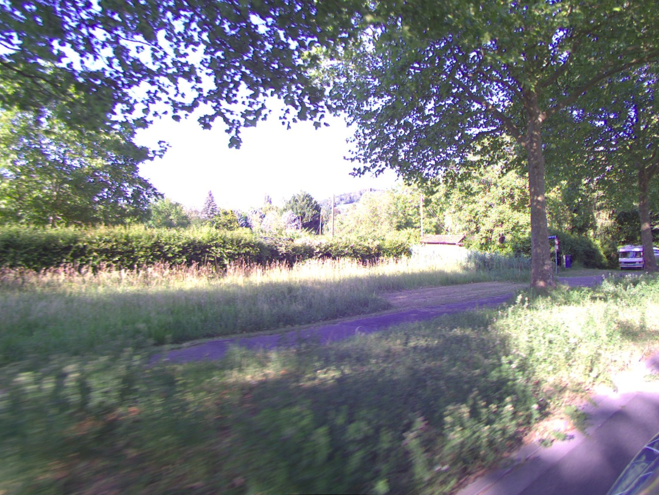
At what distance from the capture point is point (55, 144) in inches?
750

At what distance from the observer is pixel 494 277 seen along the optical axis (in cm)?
2826

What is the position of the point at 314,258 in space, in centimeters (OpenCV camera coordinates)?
(-89, 66, 2537)

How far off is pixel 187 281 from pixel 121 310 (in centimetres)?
394

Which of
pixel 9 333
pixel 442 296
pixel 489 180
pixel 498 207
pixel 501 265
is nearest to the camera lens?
pixel 9 333

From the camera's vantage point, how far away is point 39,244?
49.7ft

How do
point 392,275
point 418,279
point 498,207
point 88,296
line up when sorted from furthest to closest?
point 498,207 > point 418,279 > point 392,275 > point 88,296

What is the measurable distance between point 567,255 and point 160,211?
1599 inches

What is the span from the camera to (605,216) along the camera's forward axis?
153 ft

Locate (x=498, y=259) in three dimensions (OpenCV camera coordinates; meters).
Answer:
(12.79, 0.84, 30.80)

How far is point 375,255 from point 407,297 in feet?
42.3

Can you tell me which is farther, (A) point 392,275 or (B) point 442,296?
(A) point 392,275

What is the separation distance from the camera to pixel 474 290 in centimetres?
2212

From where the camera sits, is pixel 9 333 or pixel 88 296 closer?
pixel 9 333

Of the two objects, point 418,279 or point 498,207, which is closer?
point 418,279

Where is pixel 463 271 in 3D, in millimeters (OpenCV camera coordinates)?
(9127, 1542, 27733)

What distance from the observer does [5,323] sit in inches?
401

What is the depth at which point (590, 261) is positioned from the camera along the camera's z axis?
44.8 meters

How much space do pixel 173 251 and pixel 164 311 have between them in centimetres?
689

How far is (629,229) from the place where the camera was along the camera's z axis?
52.0 metres

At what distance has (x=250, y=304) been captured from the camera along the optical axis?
12347 mm

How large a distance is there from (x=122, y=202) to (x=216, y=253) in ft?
17.7

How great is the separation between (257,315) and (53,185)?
14.8 m
